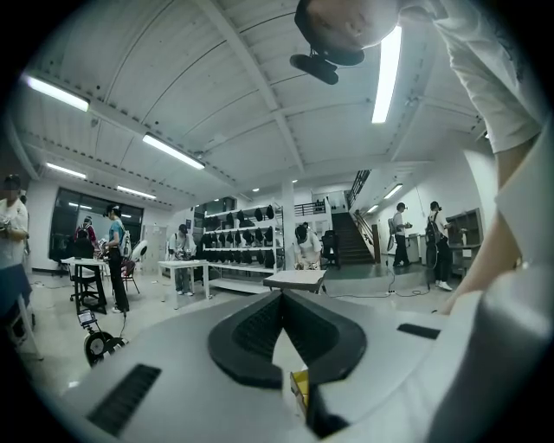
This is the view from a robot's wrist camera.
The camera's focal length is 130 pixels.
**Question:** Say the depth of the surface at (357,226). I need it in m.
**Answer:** I'd estimate 4.348 meters.

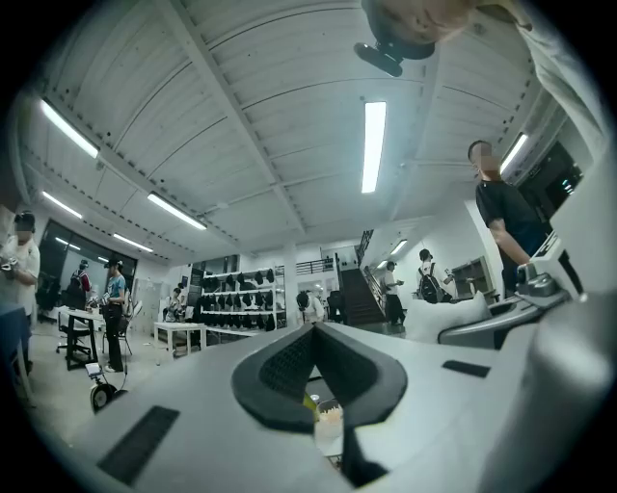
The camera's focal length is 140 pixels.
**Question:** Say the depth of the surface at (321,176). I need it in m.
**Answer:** I'd estimate 2.017 meters.

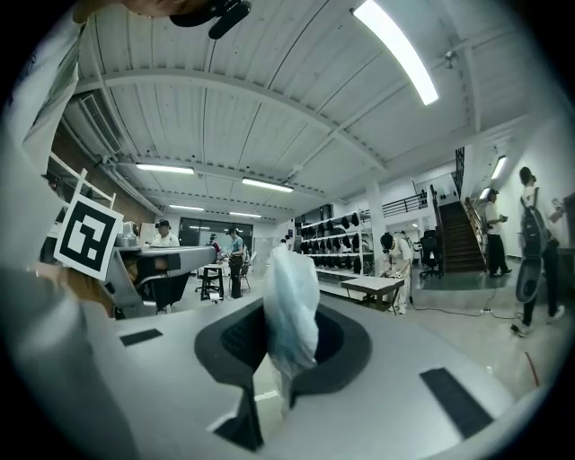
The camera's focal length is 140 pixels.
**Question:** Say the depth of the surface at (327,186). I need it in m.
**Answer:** I'd estimate 3.590 meters.

